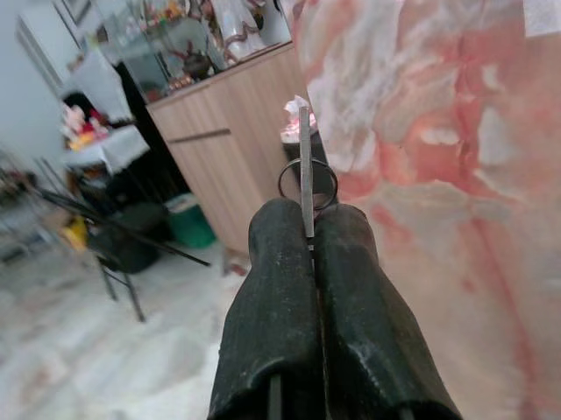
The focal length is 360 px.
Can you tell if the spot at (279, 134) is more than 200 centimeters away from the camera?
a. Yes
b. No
b
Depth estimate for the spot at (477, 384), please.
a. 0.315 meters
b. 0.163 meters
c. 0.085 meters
a
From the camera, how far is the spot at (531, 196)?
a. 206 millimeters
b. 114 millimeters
a
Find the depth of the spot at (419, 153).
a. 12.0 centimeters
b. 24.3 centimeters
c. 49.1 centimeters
b
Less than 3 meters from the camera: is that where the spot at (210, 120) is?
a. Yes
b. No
a
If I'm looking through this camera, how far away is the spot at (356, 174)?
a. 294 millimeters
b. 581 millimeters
a
